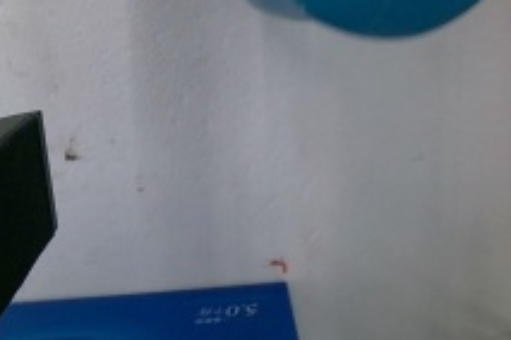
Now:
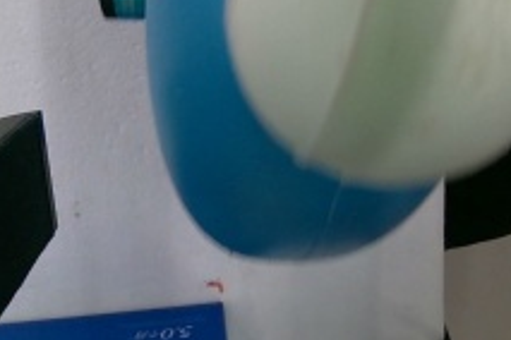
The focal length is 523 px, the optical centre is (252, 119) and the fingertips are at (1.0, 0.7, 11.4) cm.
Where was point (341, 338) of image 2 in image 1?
[408, 326]
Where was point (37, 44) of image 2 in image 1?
[102, 15]
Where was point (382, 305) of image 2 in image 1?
[451, 293]
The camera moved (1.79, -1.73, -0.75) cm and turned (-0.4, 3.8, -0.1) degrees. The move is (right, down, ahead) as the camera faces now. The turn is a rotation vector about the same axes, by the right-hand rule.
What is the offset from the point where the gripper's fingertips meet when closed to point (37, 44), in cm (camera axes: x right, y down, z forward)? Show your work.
In image 1: (102, 15)
Lens distortion: small
Corrected for the turn = (102, 15) rotated by (0.4, -3.8, 0.1) degrees = (64, 9)
Shift in y = 9 - 44 = -35 px
Pixels from centre = 9 - 119 = -110 px
Depth = (focal length * move down - pixels from centre * move ahead) / shift = (523 * (-1.73) - (-110) * (-0.75)) / (-35) = (-904.79 - 82.5) / (-35) = -987.29 / (-35) = 28.2 cm
Right of the camera = (x - centre x) * depth / focal length = (37 - 252) * 28.2 / 523 = -11.6 cm
Down from the camera = (y - centre y) * depth / focal length = (44 - 119) * 28.2 / 523 = -4.0 cm
From the fingertips = (right, down, depth) - fingertips = (-11.6, -4.0, 28.2) - (1.0, 0.7, 11.4) = (-12.6, -4.7, 16.8) cm
Is that point where the fingertips would close? no
